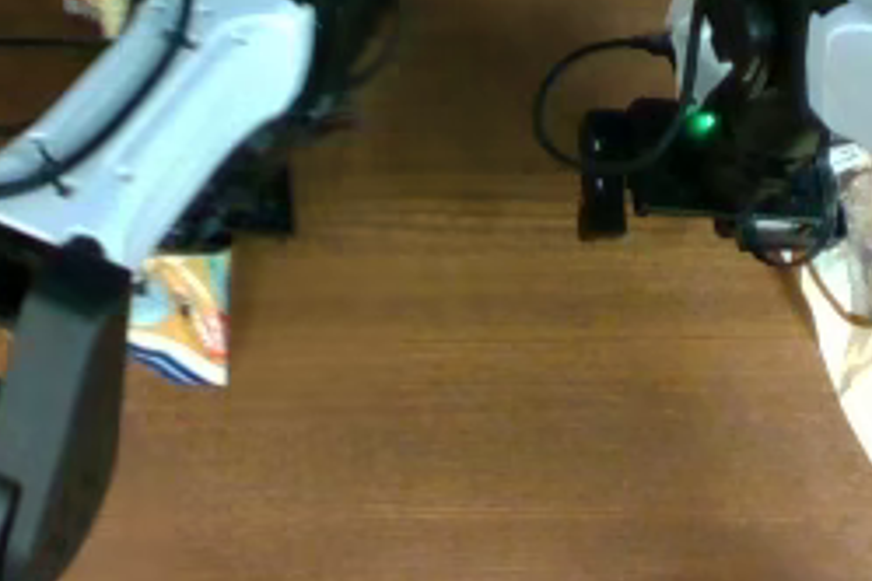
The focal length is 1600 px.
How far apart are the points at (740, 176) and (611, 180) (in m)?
0.072
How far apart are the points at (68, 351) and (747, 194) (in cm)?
40.5
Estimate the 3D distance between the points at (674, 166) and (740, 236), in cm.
5.2
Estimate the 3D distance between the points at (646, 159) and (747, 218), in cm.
5.9
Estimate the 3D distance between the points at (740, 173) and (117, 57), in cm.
33.0
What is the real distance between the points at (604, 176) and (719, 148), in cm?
6.9
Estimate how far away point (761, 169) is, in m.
0.769
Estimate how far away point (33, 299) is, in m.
0.496
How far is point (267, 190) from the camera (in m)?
0.825
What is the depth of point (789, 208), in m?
0.813
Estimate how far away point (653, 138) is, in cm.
81.5
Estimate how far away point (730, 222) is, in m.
0.819
